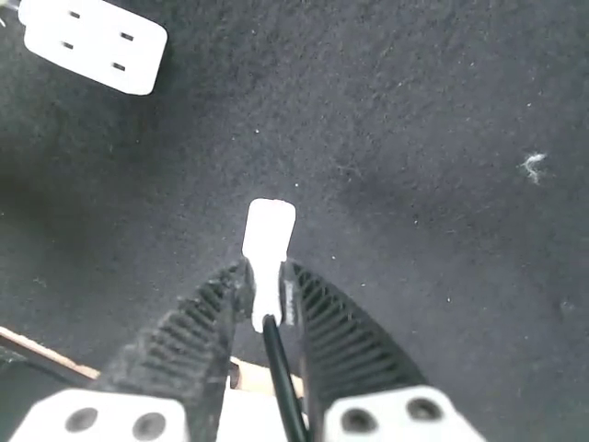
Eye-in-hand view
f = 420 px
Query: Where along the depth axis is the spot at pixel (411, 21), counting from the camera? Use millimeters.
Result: 179 millimeters, roughly.
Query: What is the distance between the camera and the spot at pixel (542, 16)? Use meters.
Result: It's roughly 0.178 meters from the lens.
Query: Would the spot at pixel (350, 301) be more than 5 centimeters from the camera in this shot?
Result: Yep.
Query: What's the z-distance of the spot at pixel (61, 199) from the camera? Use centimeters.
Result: 20.3 centimeters, roughly.
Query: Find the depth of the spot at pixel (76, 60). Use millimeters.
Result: I'd say 173 millimeters.
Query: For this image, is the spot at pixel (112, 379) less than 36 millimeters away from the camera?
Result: Nope.
